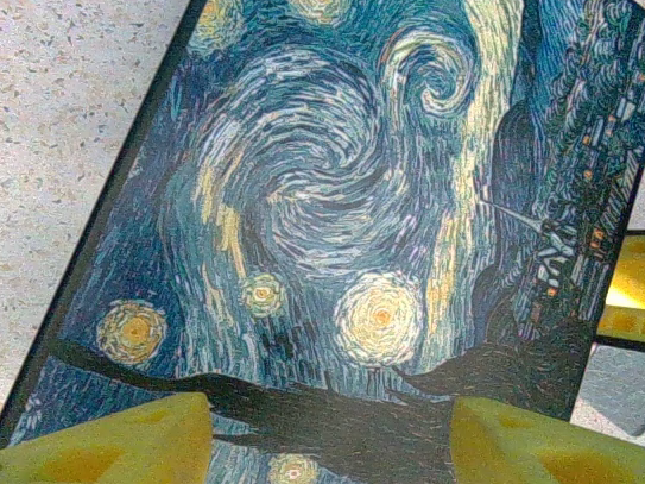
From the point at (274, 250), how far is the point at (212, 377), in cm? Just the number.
4.0

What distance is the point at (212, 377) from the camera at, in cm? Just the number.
12.9

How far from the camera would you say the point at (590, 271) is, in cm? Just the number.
17.5

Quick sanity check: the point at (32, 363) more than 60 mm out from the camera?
Yep.

